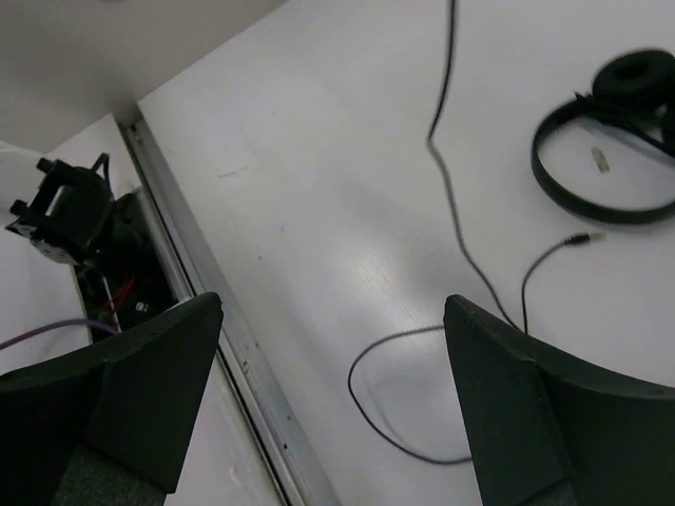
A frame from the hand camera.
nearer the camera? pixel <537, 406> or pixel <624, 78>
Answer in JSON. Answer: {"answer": "pixel <537, 406>"}
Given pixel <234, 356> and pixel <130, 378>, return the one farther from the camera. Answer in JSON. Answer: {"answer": "pixel <234, 356>"}
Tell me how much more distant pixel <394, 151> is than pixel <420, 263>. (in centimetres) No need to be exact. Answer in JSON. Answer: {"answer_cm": 7}
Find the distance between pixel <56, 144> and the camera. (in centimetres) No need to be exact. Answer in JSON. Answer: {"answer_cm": 64}
